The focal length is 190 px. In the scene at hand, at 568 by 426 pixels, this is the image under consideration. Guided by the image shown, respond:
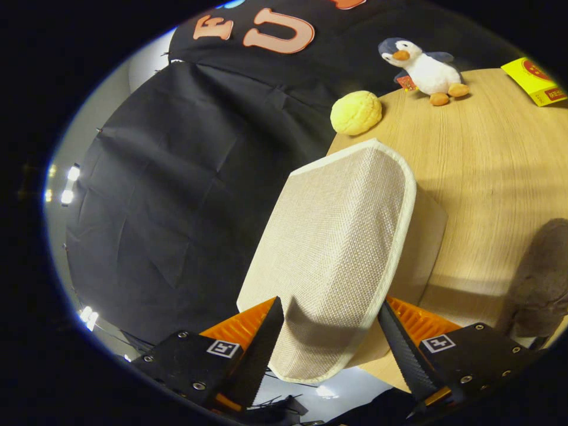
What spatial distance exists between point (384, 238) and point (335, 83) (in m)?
0.910

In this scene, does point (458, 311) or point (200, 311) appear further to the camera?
point (200, 311)

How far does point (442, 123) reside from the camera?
10.84 inches

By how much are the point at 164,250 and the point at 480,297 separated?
3.395ft

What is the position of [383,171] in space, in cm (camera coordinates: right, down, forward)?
(7.4, -3.8, 13.1)

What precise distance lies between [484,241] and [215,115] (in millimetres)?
1080

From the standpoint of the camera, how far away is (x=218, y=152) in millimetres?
843

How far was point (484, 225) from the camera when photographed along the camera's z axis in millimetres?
158

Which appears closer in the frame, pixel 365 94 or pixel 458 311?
pixel 458 311

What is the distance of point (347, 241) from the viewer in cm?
12.2

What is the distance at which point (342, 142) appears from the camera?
66.2 centimetres

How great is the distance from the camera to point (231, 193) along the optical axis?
2.877 feet

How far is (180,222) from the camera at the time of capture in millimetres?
798

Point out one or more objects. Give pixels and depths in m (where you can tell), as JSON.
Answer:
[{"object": "yellow carton", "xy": [533, 81]}, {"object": "plush penguin", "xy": [424, 70]}, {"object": "wooden table", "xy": [498, 160]}, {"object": "yellow bun-shaped toy", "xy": [356, 112], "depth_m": 0.445}]

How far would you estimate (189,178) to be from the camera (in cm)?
80.7

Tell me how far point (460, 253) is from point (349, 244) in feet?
0.685

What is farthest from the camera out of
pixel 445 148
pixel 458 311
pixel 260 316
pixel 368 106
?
pixel 368 106

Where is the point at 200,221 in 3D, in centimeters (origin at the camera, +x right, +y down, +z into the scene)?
(-38.6, 4.0, 83.1)
